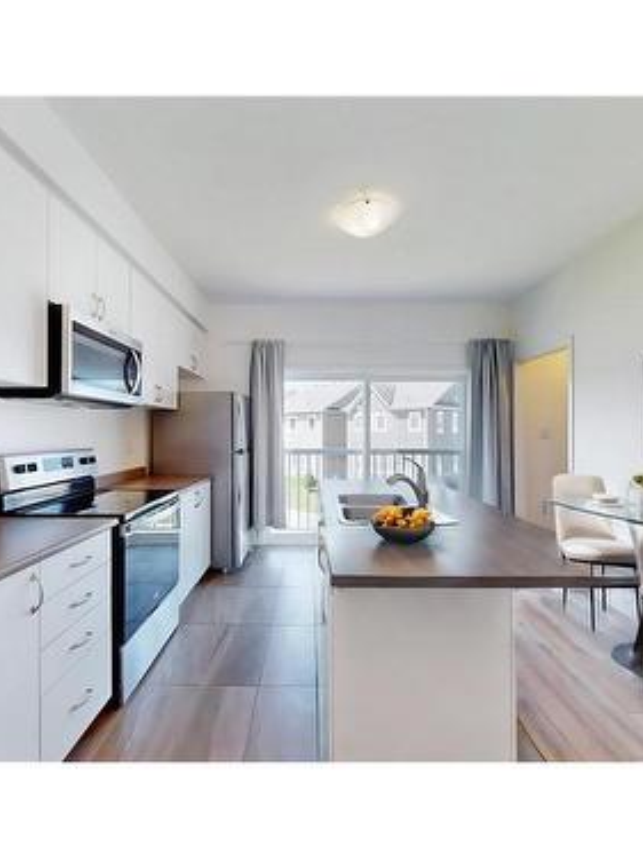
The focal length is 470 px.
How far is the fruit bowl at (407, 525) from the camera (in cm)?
149.9
